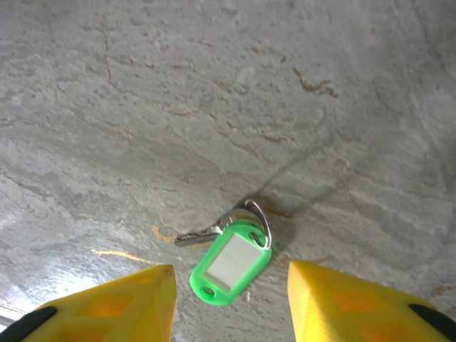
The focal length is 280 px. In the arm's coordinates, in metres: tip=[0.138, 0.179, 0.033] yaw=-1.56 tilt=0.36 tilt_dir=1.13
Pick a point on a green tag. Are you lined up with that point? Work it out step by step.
Green tag: pixel (235, 259)
Going straight down, the gripper lands at: (247, 246)
Error right in the image ≈ -0.005 m
Error up in the image ≈ -0.007 m
Image right, in the arm's axes = (cos(yaw), sin(yaw)) = (cos(-1.56), sin(-1.56)) = (0.011, -1.000)
Image up, in the arm's axes = (-sin(yaw), cos(yaw)) = (1.000, 0.011)
Move = error right × image right + error up × image up = -0.005 × (0.011, -1.000) + (-0.007) × (1.000, 0.011) = (-0.007, 0.005) m
Goal = tip + move = (0.138, 0.179) + (-0.007, 0.005) = (0.131, 0.184) m
Length of the move = √((-0.007)² + 0.005²) = 0.009 m
Lined up (within 0.02 m)? 0.009 < 0.02, so yes
